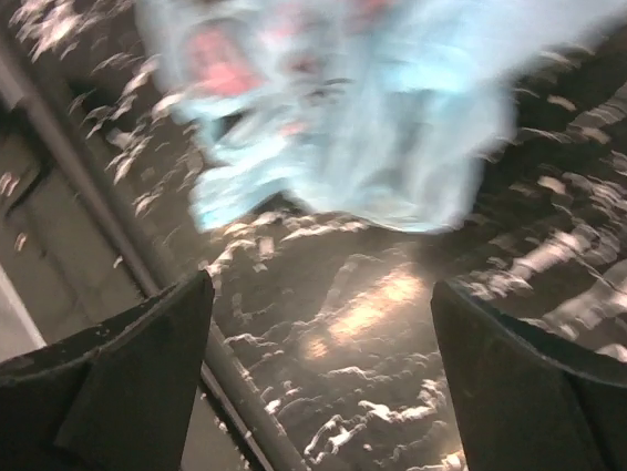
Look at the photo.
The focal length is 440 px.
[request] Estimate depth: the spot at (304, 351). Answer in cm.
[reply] 32.3 cm.
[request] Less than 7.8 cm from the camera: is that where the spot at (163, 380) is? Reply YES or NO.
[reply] NO
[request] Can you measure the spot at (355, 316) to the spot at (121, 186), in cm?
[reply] I'd say 22.4 cm.
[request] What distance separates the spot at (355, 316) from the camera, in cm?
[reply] Maybe 30.7 cm.
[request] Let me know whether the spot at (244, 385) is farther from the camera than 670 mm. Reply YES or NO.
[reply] NO
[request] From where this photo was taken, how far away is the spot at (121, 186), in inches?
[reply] Around 14.5 in.
